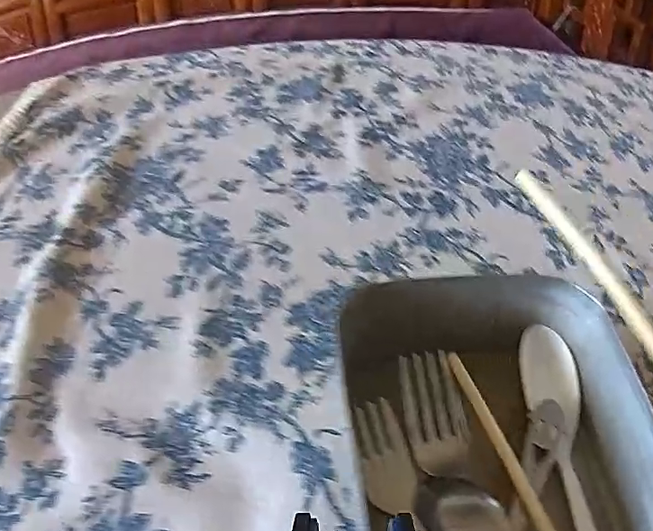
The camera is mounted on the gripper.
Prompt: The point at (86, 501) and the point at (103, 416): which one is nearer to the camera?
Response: the point at (86, 501)

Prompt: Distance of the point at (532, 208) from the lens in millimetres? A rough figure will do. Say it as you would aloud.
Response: three hundred seventy-six millimetres

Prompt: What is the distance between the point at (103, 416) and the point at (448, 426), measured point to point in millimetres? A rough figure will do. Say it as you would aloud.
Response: one hundred sixty-six millimetres

